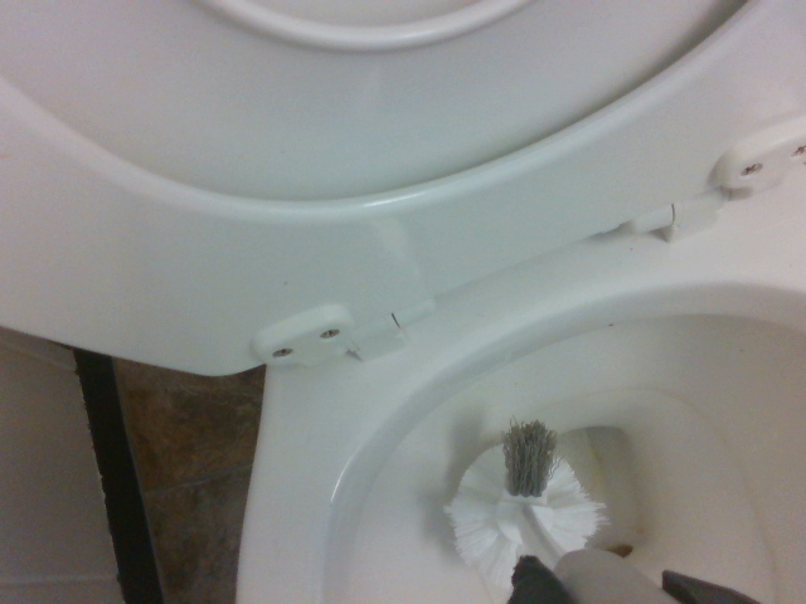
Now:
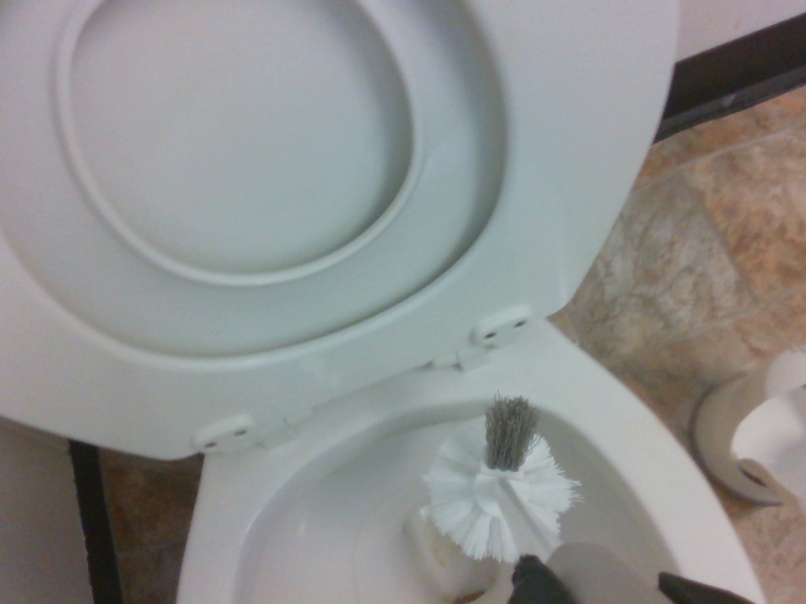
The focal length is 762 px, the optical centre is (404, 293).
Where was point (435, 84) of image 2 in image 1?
out of view
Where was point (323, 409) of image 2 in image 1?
[444, 301]
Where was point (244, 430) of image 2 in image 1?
[336, 330]
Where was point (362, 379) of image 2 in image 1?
[524, 247]
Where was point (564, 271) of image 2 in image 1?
out of view
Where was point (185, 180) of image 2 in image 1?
out of view
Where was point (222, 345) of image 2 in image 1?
[308, 175]
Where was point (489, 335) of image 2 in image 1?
[749, 169]
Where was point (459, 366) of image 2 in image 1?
[663, 233]
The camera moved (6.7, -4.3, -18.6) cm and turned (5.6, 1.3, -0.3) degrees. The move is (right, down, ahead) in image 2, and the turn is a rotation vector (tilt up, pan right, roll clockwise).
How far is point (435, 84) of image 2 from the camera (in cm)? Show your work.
In image 1: out of view, so can't triangulate
Depth ≈ 32.5 cm
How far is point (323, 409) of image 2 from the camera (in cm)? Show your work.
In image 1: (444, 301)
Lens distortion: small
Without the rotation = (444, 301) rotated by (-5.6, -1.3, 0.3) degrees = (427, 376)
Shift in x = 427 - 323 = 104 px
Pixels from centre = 427 - 404 = 23 px
Depth = (focal length × move right - pixels from centre × move ahead) / shift = (762 × 6.7 - 23 × (-18.6)) / 104 = (5105.4 - (-427.8)) / 104 = 5533.2 / 104 = 53.2 cm
